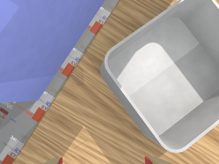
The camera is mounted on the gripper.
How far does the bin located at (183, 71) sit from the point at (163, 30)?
About 6.2 centimeters, straight-line.
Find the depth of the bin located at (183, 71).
Somewhere near 22.3 centimeters.
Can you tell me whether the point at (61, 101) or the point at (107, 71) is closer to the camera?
The point at (107, 71).
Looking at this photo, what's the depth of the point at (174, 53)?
About 22.4 centimeters from the camera.
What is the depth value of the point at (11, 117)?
Roughly 101.4 centimeters.
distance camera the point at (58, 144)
About 19.4 centimeters from the camera.
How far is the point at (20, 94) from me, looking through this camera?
Its depth is about 71.8 centimeters.
